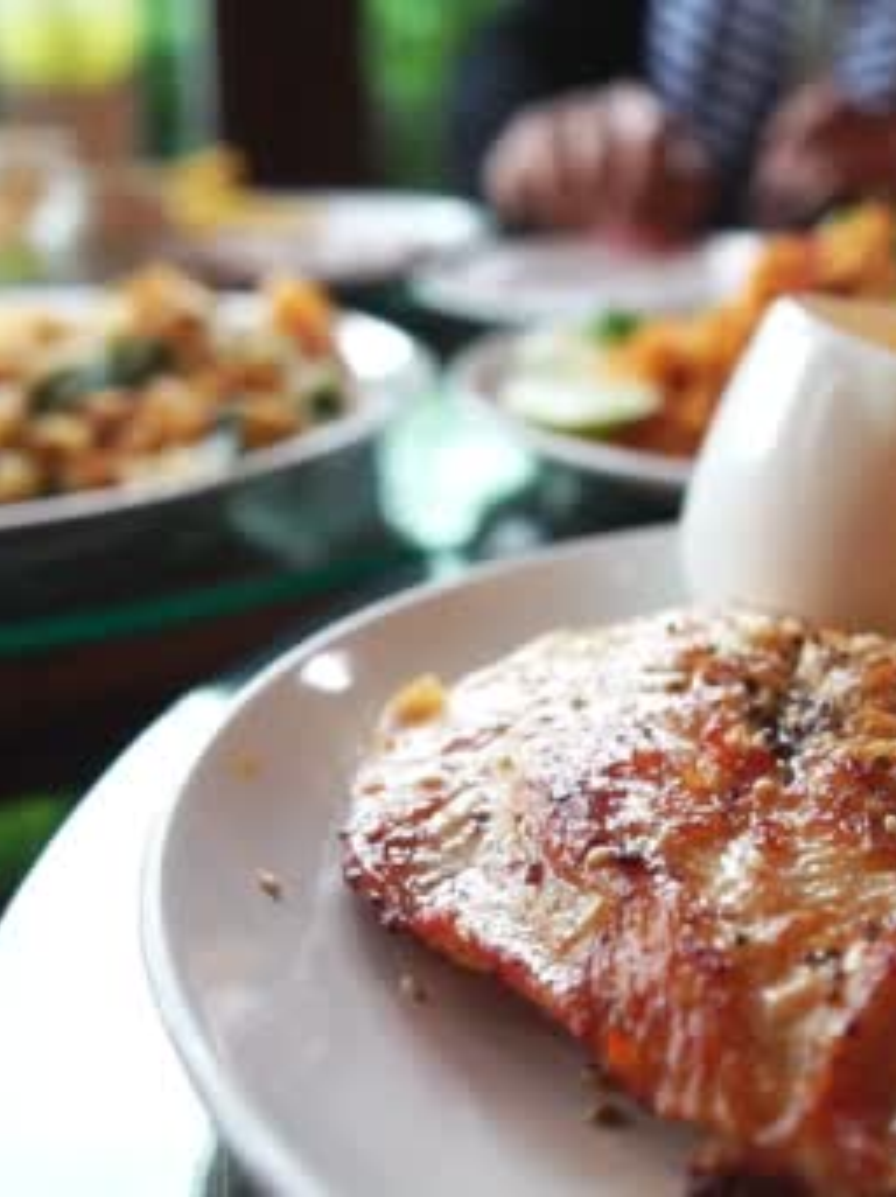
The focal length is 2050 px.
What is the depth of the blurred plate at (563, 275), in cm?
63.0
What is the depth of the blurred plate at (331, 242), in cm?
65.3
